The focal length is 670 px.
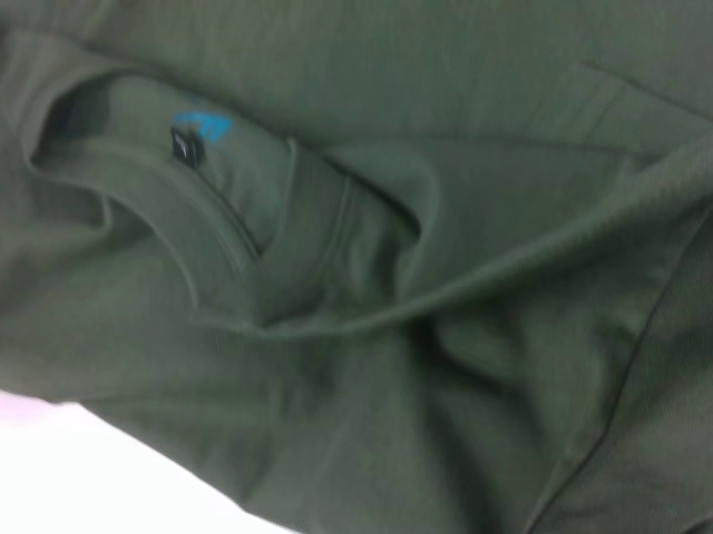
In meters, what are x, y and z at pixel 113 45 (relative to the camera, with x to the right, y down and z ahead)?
(-0.131, -0.118, 0.357)

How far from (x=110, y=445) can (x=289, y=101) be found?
17.7 cm

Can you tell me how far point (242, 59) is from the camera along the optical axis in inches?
12.50

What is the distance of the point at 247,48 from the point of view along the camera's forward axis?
0.32 metres

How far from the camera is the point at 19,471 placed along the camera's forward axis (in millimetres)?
335

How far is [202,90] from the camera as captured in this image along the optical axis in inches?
12.78

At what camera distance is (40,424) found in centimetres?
33.5

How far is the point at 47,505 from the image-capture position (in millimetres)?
323

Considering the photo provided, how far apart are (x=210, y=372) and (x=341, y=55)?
149 millimetres

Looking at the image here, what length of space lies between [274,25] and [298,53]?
0.02 meters

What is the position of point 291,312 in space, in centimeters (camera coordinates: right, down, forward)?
(-3.0, 1.7, 27.9)

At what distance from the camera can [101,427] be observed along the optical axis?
317 millimetres

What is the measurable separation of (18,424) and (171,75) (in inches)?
7.50

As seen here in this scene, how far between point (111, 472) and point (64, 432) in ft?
0.12

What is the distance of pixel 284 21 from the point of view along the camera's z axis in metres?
0.31

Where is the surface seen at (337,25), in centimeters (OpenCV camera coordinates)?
(-1.2, -10.9, 30.0)

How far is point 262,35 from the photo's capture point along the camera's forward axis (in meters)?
0.32

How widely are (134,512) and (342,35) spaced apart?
22.9 centimetres
